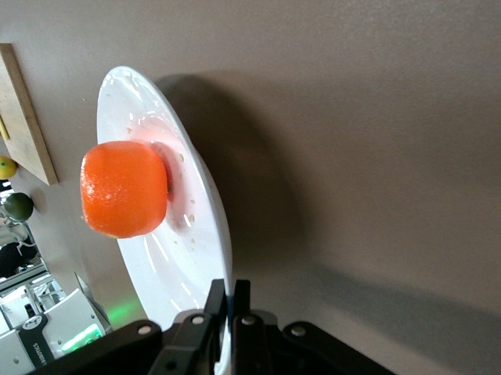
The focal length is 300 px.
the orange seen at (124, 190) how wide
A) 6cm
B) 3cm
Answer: A) 6cm
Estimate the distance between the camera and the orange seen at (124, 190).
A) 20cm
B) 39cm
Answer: A) 20cm
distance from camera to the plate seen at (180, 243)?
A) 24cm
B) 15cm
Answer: A) 24cm
